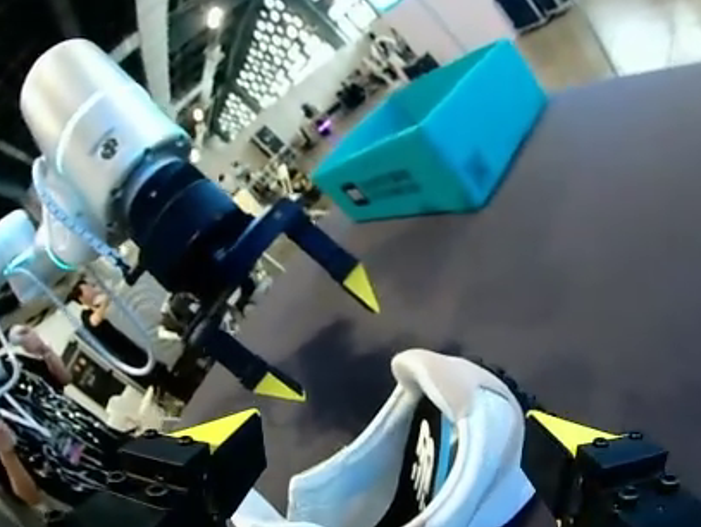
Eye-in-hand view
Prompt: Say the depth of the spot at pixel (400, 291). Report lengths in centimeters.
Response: 46.6 centimeters

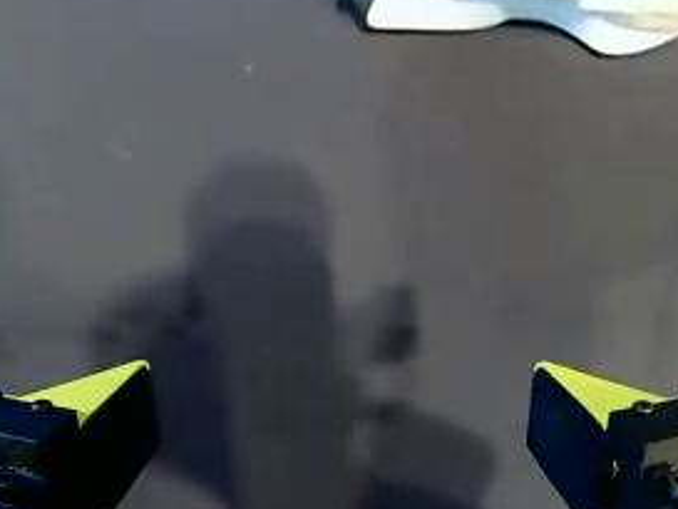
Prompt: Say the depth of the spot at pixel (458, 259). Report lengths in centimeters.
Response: 27.1 centimeters

